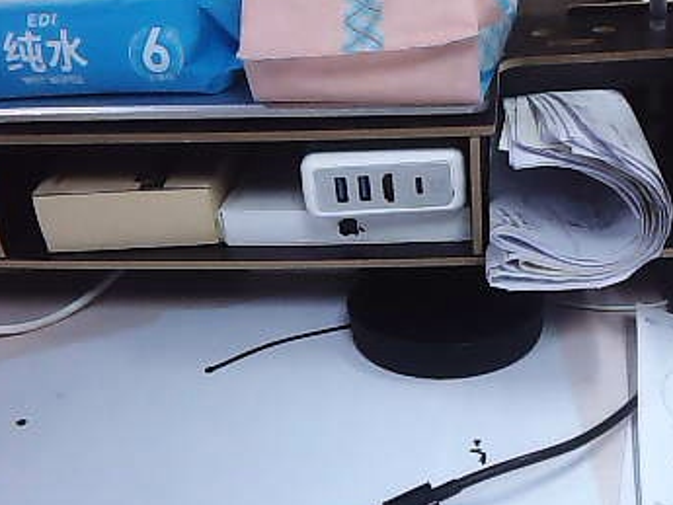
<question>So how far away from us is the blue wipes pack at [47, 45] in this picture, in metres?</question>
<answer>That's 0.425 metres.</answer>
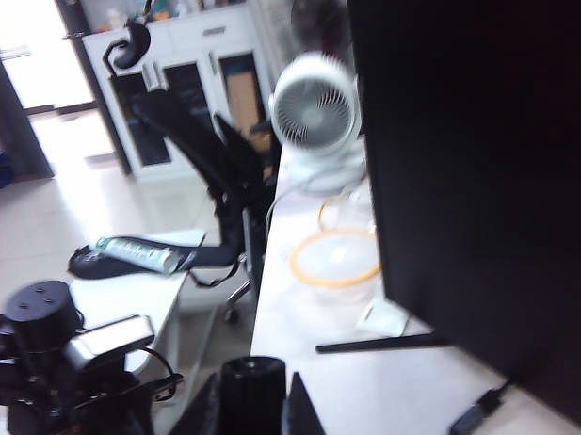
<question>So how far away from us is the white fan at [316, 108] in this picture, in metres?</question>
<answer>That's 1.020 metres.</answer>
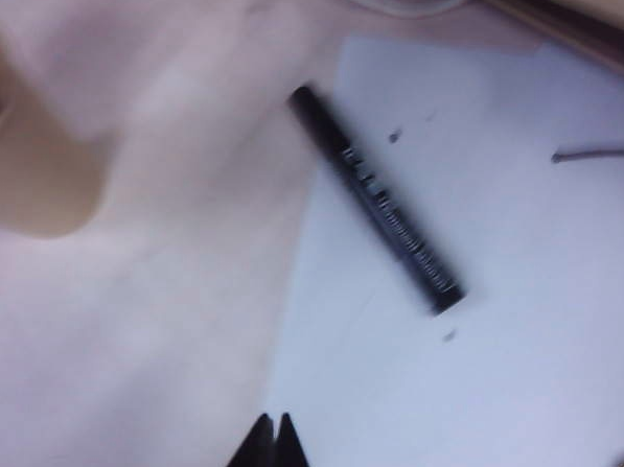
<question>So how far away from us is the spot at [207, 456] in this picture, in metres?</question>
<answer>That's 0.219 metres.</answer>
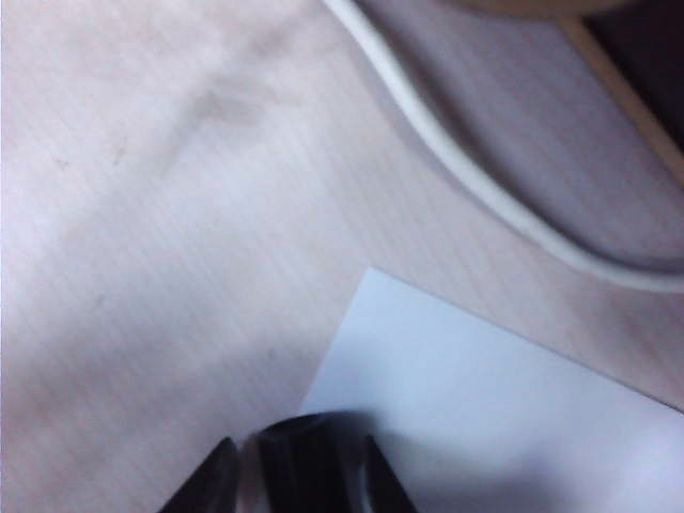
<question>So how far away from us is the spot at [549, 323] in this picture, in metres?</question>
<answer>That's 0.106 metres.</answer>
